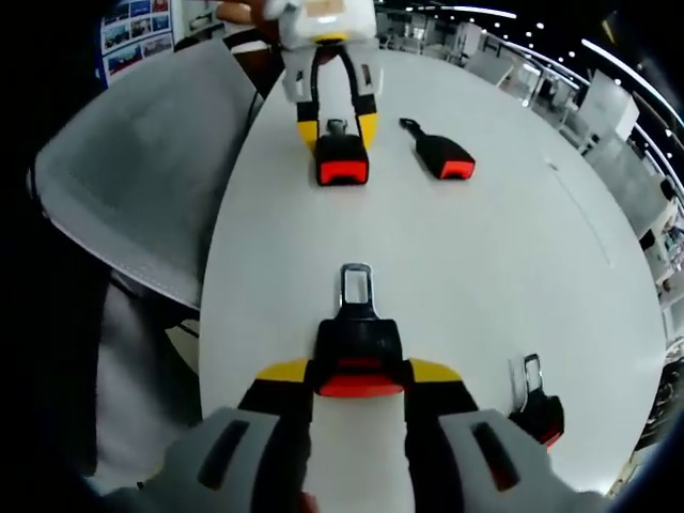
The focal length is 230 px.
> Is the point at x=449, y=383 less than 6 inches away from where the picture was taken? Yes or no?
Yes.
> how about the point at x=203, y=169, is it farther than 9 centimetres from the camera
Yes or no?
Yes.
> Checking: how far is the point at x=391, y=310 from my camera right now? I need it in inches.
6.1
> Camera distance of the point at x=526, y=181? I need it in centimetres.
26.1
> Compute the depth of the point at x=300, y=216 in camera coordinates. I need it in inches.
7.7
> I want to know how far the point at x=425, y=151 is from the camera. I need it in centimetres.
23.4
